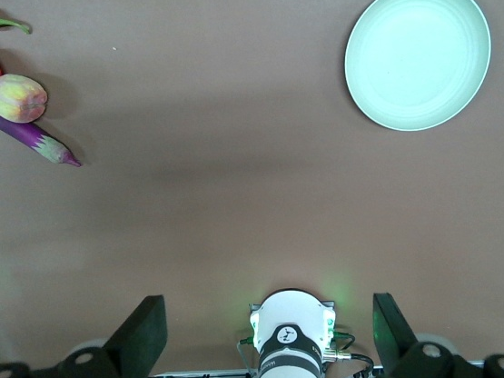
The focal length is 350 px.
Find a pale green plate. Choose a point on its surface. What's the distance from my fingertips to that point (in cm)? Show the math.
Where the fingertips would meet: pixel (269, 300), depth ≈ 16.4 cm
Pale green plate: pixel (419, 52), depth ≈ 56.2 cm
Forward = object depth − fingertip depth = 56.2 − 16.4 = 39.8 cm
Right of the fingertips ≈ 21.4 cm
Down from the fingertips ≈ -25.3 cm
Total distance = √(forward² + right² + down²) = √(39.8² + 21.4² + (-25.3)²) = 51.8 cm
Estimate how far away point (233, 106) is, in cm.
60.8
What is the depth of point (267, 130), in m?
0.62
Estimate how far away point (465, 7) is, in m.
0.53
